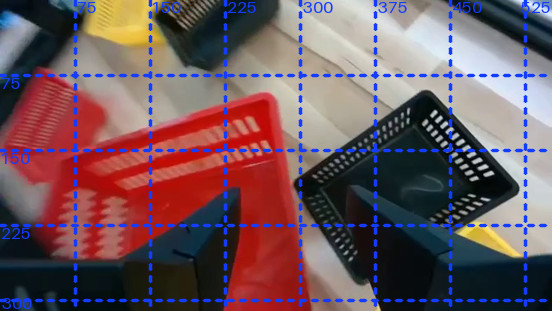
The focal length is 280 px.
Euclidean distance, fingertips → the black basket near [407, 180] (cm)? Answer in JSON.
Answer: {"value_cm": 22.6}
